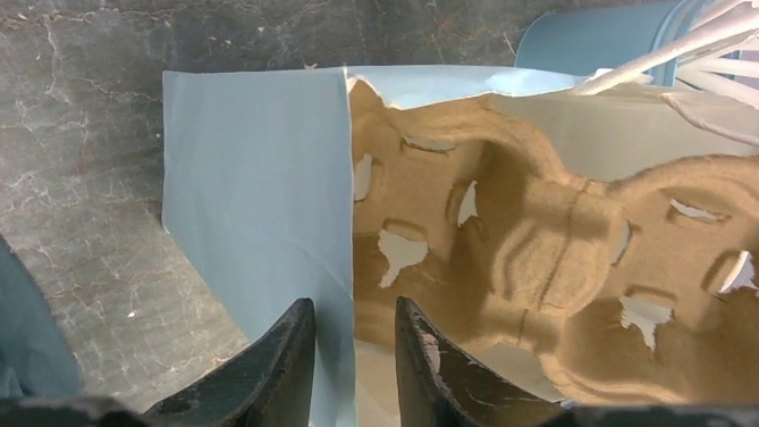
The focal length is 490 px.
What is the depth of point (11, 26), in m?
0.277
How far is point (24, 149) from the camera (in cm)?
29.7
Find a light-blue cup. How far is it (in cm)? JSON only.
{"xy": [576, 42], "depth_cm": 43.5}
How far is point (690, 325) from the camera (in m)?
0.194
